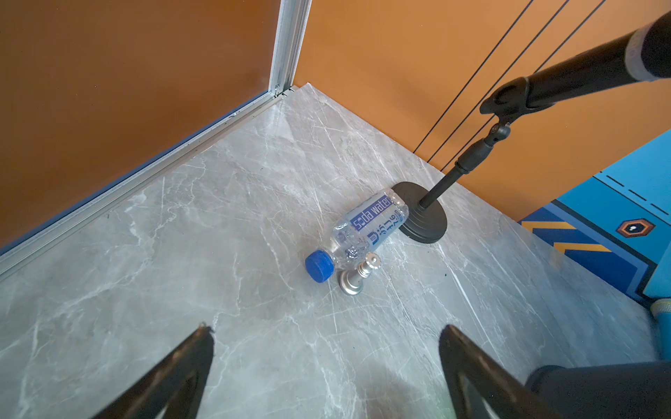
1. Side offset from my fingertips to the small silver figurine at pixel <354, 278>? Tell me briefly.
3.4 cm right, roughly.
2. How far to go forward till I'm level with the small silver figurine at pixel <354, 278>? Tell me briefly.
The small silver figurine at pixel <354, 278>: 15.0 cm.
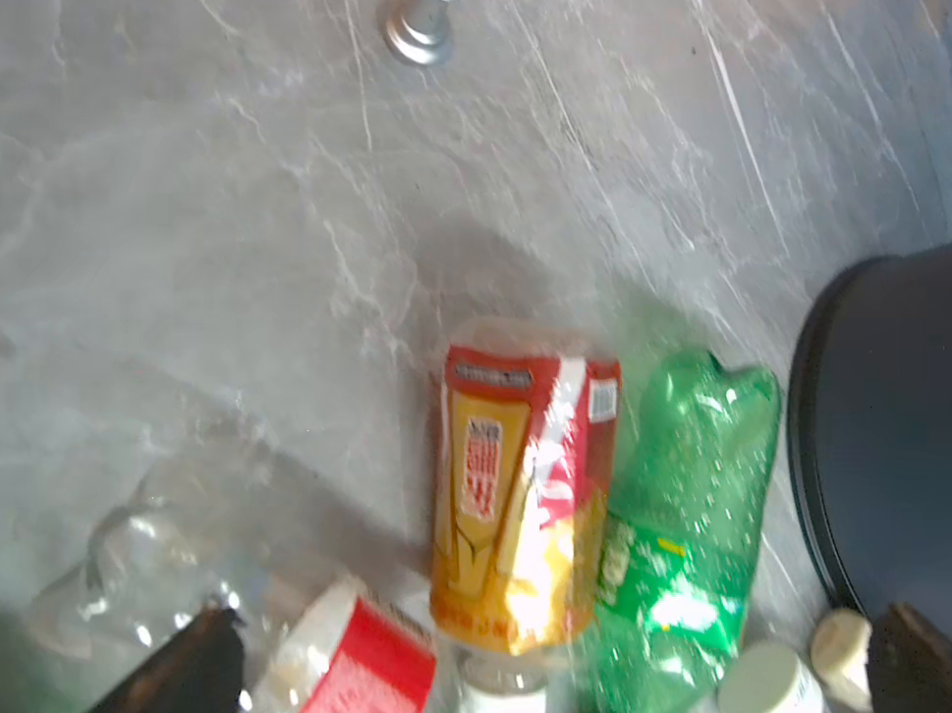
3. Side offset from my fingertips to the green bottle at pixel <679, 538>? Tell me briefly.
4.6 cm right, roughly.
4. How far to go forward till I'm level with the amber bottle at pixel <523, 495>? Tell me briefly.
The amber bottle at pixel <523, 495>: 10.0 cm.
